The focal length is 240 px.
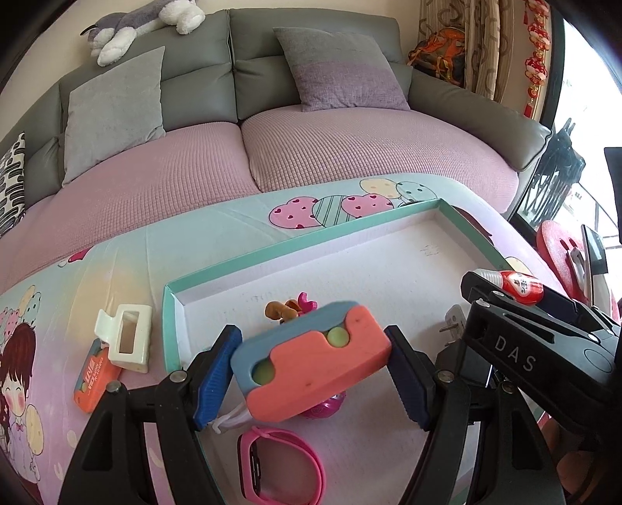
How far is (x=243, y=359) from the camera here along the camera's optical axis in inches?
3.71

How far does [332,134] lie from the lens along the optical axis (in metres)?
0.433

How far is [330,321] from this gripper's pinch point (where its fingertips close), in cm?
2.7

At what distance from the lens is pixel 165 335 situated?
0.459 feet

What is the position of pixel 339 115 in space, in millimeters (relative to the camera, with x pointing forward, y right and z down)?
(544, 80, -410)

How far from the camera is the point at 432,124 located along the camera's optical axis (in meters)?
0.572

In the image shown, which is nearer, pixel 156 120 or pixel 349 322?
pixel 349 322

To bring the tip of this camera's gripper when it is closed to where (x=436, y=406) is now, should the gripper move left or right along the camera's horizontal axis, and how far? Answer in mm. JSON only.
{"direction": "right", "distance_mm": 43}

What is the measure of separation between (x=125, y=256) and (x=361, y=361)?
0.282 metres

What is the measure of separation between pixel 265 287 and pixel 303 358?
11.1cm

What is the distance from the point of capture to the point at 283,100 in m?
0.663

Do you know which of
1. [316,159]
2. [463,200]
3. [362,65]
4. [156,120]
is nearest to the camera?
[463,200]

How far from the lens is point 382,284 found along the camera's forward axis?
0.199m

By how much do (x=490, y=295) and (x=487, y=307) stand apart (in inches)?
0.87

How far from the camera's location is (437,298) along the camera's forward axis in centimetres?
18.8

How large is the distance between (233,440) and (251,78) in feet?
3.028

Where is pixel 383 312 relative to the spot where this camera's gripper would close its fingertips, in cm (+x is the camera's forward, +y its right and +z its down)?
(5.1, 5.9, 0.1)

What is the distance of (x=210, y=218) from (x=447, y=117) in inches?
35.91

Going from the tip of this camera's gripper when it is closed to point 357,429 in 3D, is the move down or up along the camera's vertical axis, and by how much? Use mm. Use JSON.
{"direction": "down", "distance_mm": 70}

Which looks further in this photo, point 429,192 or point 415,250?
point 429,192

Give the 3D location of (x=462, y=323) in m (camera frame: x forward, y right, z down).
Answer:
(0.147, 0.113, 0.041)

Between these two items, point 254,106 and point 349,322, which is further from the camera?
point 254,106

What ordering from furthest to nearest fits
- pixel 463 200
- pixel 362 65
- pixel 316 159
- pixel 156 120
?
1. pixel 362 65
2. pixel 156 120
3. pixel 316 159
4. pixel 463 200

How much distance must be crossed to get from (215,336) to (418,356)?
0.145 m

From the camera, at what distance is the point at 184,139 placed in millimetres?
495

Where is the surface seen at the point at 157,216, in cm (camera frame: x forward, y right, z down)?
(30.3, -23.1, -7.8)

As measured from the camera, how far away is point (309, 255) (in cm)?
21.1
